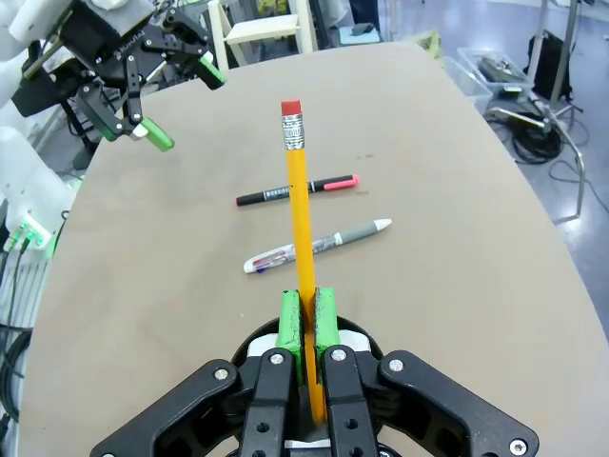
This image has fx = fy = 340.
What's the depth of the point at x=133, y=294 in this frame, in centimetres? 31.6 centimetres
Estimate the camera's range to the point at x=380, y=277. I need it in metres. 0.291 metres
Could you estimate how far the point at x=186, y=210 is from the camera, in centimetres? 37.4 centimetres
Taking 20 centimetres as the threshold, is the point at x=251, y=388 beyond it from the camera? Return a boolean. false
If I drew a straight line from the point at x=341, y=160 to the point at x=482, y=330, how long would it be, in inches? 9.3 inches
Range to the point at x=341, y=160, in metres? 0.386 metres
